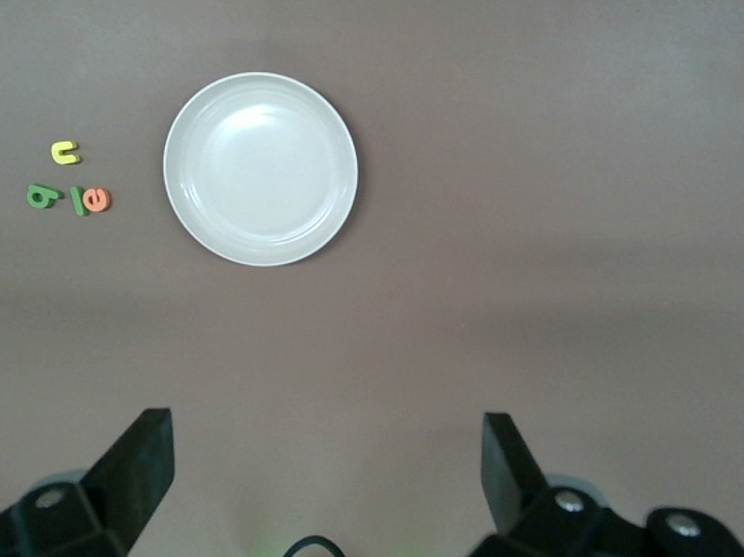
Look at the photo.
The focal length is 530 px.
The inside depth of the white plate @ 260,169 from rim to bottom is 0.019 m.
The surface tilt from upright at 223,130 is 88°.
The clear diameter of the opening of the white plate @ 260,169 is 0.188 m.
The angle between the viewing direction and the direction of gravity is 16°.
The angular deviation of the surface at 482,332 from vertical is 90°.
